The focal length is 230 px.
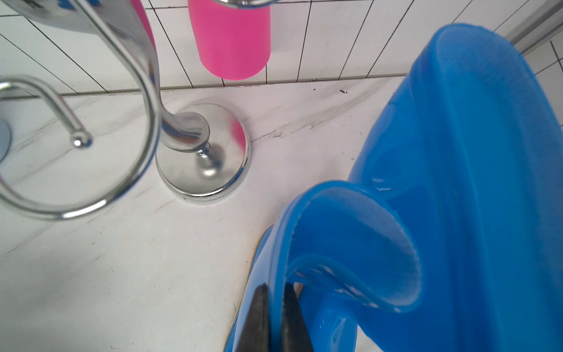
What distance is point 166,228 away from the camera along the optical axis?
339mm

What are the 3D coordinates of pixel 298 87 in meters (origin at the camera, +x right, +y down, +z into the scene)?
(0.028, -0.147, 0.401)

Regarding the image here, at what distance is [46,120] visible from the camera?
1.196 feet

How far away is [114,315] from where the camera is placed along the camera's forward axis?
310 millimetres

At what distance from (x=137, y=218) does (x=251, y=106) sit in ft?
0.793

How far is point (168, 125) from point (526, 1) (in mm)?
479

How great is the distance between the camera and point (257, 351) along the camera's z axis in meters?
0.065

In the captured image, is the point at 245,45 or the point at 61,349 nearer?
the point at 245,45

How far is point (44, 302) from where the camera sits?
0.308 meters

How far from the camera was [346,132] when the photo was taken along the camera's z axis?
387 millimetres

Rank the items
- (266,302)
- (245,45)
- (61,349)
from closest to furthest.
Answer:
(266,302)
(245,45)
(61,349)

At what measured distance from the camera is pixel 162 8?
0.265 m

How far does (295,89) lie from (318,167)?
137 mm

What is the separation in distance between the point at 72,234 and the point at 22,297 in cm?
9.2

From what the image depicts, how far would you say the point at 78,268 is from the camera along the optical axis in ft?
1.050

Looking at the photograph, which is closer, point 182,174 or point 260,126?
point 182,174

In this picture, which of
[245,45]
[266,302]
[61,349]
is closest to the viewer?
[266,302]

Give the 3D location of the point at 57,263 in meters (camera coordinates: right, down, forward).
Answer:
(-0.319, 0.116, 0.320)

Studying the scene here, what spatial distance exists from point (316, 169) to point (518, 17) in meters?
0.349

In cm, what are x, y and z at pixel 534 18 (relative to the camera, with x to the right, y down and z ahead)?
(35.4, -20.7, 32.4)

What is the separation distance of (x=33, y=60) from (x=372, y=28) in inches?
19.47

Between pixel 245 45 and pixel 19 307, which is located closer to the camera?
pixel 245 45

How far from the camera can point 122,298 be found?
31.5 centimetres
